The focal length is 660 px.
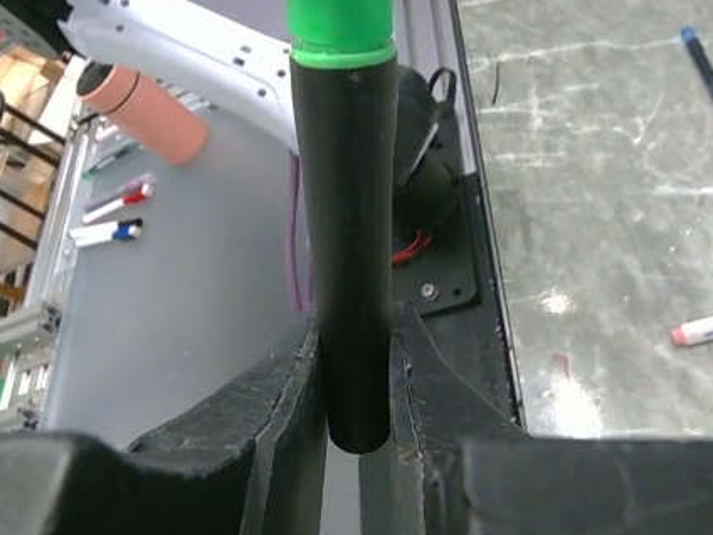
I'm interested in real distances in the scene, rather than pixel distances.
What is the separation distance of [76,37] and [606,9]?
0.416 meters

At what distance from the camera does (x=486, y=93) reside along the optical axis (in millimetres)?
570

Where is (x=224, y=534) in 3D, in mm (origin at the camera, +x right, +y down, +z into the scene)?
(-11, 21, 55)

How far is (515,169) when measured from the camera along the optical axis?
1.707 ft

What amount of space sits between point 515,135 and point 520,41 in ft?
0.337

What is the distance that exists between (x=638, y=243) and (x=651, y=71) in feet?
0.482

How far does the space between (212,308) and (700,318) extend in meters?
0.422

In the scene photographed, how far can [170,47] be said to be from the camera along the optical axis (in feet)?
1.433

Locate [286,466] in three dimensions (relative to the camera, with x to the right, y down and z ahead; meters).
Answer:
(-0.008, 0.024, 0.081)

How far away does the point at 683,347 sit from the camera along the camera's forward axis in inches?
15.64

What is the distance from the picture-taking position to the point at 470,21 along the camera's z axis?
621mm

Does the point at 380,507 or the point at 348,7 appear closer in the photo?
the point at 348,7

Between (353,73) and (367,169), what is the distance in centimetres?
1.5

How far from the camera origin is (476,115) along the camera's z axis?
0.565 metres

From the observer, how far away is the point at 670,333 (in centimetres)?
40.5

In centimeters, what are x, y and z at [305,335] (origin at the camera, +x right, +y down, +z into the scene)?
(-0.9, 1.2, 11.8)

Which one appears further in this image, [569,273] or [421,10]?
[421,10]

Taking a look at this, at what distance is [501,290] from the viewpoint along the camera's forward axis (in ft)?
1.581

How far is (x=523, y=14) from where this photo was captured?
586mm

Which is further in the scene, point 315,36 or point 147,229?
point 147,229

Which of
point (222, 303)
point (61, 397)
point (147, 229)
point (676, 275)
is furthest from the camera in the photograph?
point (147, 229)

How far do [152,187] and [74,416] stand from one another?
265 mm

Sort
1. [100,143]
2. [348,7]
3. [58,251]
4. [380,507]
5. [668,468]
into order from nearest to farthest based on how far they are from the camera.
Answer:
[668,468] → [348,7] → [380,507] → [58,251] → [100,143]
